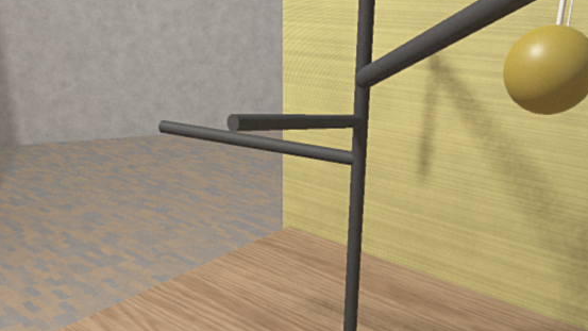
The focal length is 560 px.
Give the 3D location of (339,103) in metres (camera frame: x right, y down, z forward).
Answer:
(0.056, -0.074, 0.681)

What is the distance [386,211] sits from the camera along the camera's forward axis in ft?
2.20

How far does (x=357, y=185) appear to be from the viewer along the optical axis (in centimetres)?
39.4

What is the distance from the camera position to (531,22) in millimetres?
519

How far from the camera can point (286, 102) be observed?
2.419 feet

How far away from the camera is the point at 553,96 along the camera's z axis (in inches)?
9.55

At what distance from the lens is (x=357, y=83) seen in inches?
14.68

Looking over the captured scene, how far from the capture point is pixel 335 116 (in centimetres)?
35.8

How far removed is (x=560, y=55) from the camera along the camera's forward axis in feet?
0.78

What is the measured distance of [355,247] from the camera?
1.340 ft

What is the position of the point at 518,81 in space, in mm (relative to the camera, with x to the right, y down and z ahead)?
(99, -37, 249)
